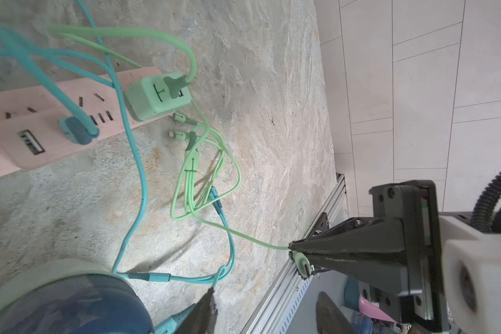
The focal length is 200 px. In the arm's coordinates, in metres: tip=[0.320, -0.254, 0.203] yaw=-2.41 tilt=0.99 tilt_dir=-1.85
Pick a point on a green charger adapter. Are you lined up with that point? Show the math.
Green charger adapter: pixel (157, 94)
Spot straight below the gripper: (129, 238)
Offset right in the image ≈ -0.002 m
Offset up in the image ≈ 0.119 m
Image right, in the arm's axes = (cos(yaw), sin(yaw)) = (cos(-2.41), sin(-2.41)) = (-0.744, -0.668)
Image up, in the arm's axes = (-sin(yaw), cos(yaw)) = (0.668, -0.744)
Move = offset right * image right + offset up * image up = -0.002 * (-0.744, -0.668) + 0.119 * (0.668, -0.744) = (0.081, -0.087) m
Goal = tip + move = (0.320, -0.254) + (0.081, -0.087) = (0.401, -0.341) m
Length of the move = sqrt(0.081^2 + (-0.087)^2) = 0.119 m
Lined up (within 0.02 m)? 0.119 >= 0.02, so no
